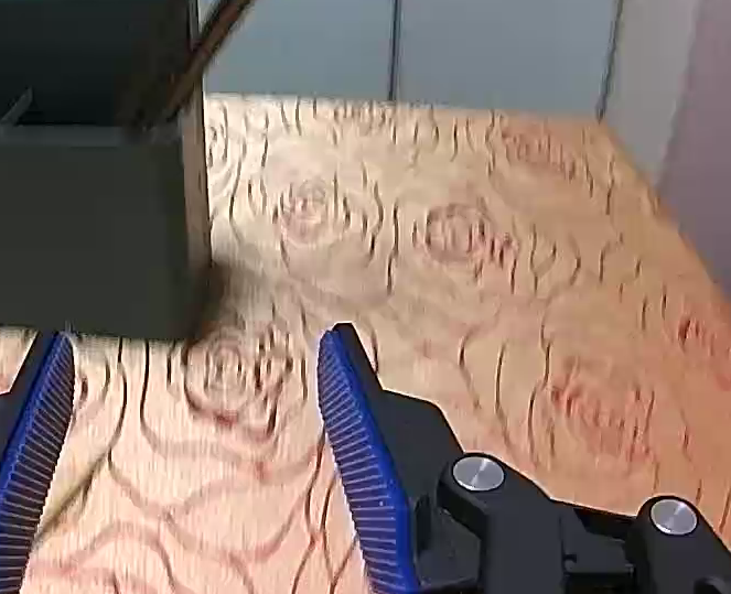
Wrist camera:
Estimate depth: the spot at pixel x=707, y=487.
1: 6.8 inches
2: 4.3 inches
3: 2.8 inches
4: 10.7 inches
4
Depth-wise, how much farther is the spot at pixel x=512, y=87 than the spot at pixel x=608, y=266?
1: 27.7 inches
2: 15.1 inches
1
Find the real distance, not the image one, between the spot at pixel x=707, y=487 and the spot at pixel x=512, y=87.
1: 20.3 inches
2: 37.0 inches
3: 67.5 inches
2
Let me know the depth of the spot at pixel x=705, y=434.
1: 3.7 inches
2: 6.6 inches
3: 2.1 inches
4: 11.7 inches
4
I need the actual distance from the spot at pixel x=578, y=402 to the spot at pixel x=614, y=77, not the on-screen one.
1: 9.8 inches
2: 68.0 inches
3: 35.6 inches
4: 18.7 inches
3
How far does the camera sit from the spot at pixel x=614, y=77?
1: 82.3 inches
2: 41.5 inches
2
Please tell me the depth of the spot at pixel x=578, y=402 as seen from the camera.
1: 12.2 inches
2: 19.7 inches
1
